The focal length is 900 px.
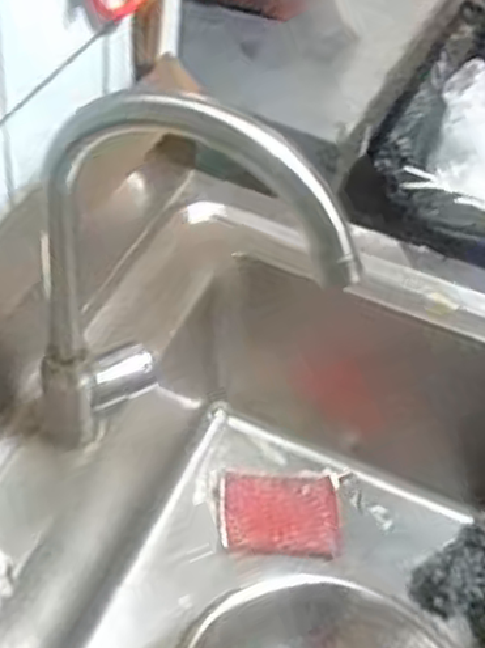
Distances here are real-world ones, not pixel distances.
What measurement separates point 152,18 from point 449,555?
1.872ft

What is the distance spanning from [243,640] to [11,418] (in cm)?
30.1

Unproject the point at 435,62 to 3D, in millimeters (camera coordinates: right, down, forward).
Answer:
(230, -311, 1053)

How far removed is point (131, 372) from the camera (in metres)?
0.68

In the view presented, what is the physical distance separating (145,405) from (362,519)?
0.821 feet

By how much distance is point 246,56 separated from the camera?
97.0cm

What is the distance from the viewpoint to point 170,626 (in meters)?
0.87

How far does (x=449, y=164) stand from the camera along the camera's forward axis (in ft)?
3.29

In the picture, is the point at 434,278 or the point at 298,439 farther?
the point at 298,439

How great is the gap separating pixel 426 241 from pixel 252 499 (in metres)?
0.31

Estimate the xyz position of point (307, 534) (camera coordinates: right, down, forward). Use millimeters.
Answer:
(64, 207, 929)

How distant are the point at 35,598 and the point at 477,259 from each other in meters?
0.50

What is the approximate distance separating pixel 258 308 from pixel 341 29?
1.178 ft

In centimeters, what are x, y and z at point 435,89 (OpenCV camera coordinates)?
(22.1, -26.8, 101.8)

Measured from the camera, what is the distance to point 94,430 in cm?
70.0

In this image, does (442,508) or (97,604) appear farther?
(442,508)

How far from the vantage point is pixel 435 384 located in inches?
35.51

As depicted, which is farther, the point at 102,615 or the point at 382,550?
the point at 382,550

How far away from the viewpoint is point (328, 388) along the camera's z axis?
952 millimetres

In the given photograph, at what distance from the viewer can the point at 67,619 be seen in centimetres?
80.4

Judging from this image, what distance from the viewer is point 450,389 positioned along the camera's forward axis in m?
0.89
